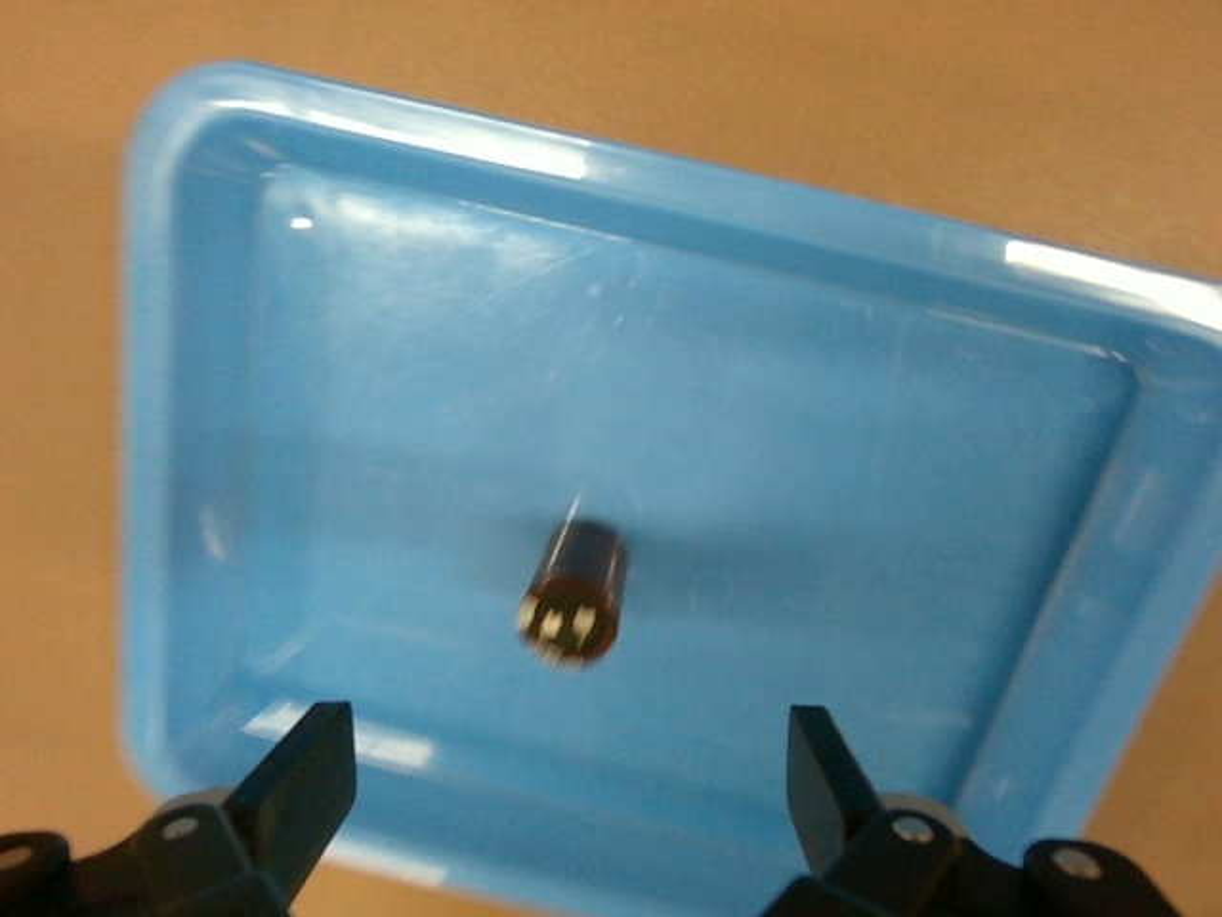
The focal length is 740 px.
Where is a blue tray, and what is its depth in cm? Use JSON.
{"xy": [380, 381], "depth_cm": 24.8}
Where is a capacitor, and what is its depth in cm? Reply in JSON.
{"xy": [571, 589], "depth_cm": 21.6}
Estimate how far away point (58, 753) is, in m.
0.311
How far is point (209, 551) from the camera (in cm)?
26.3
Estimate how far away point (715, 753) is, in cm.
28.2
